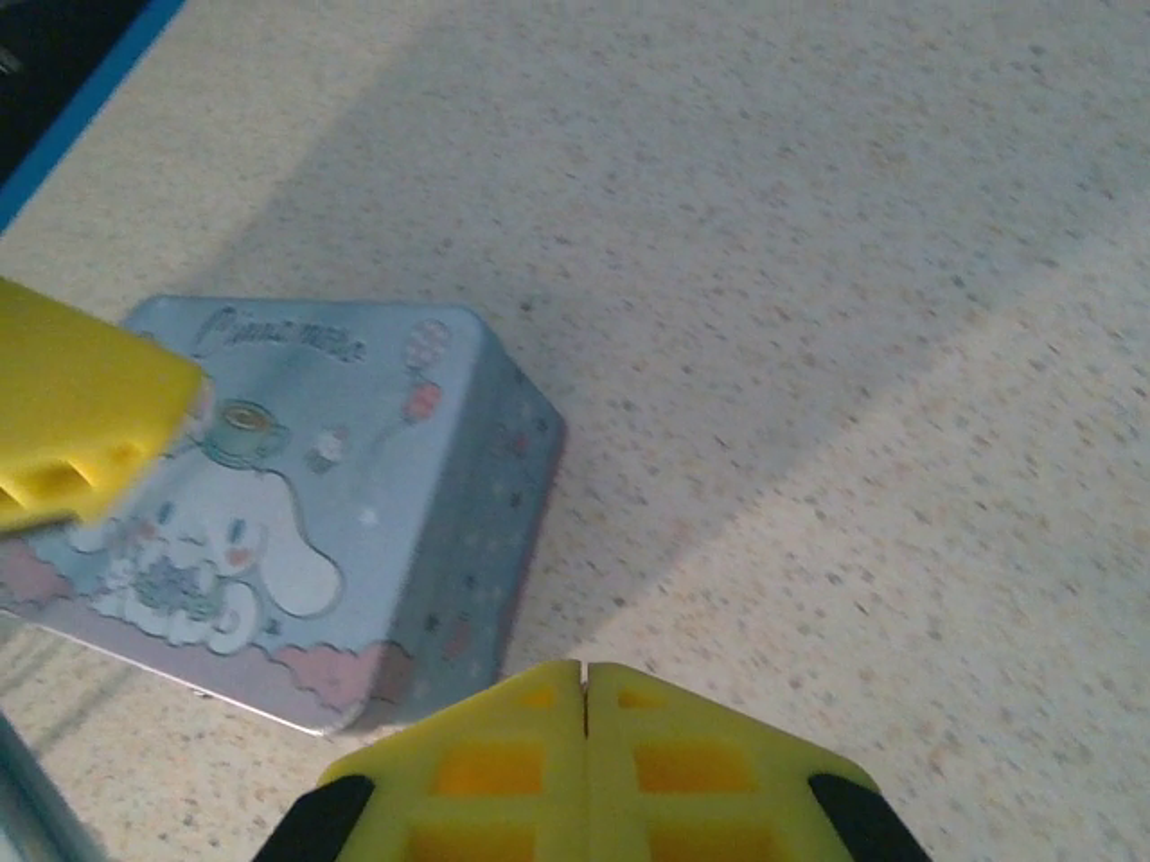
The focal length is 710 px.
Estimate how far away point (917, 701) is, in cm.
20.1
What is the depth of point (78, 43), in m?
0.581
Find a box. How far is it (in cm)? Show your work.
Location: (304, 503)
Endpoints: (216, 693), (368, 301)
Apparent size = sqrt((368 - 216)^2 + (693 - 301)^2) = 420 px
Physical size ≈ 12.8 cm
Distance = focal length * physical size / apparent size = 710 * 12.8 / 420 = 21.6 cm
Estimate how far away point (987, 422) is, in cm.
22.3
